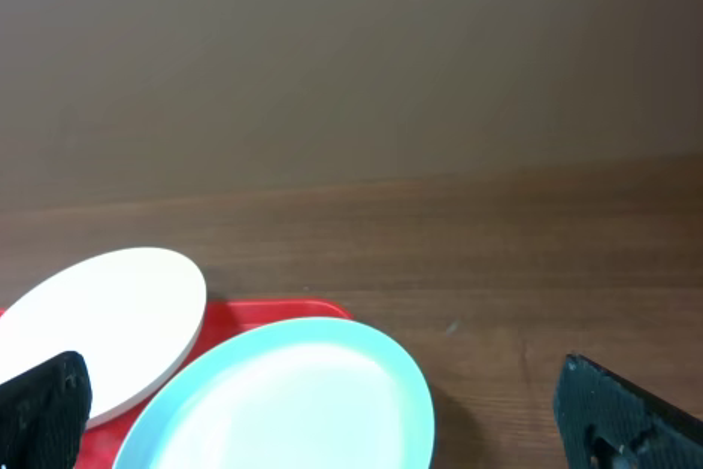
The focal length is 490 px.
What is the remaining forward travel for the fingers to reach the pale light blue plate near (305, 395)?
Around 16.3 cm
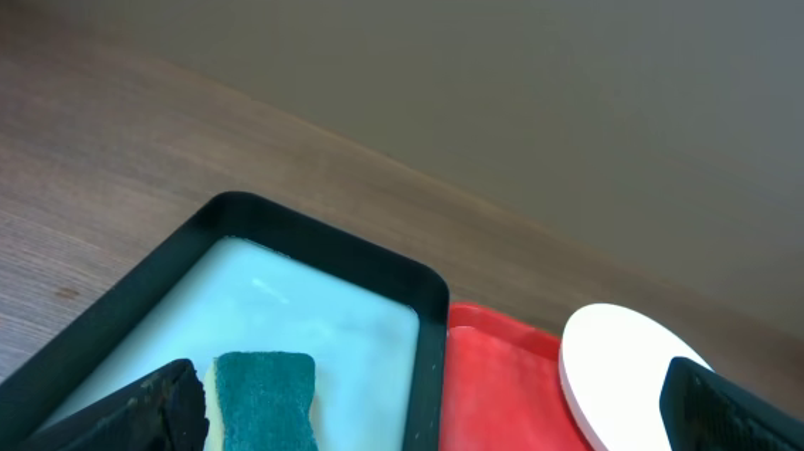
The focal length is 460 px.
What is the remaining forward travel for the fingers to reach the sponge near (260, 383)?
Around 10.3 cm
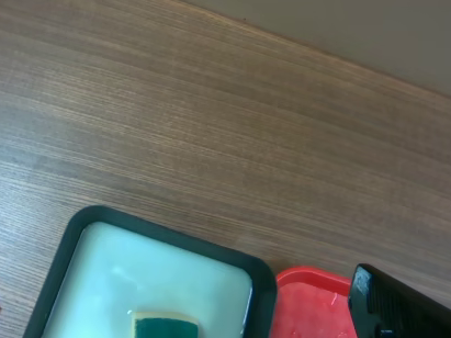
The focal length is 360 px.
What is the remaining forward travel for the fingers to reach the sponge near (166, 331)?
Around 12.7 cm
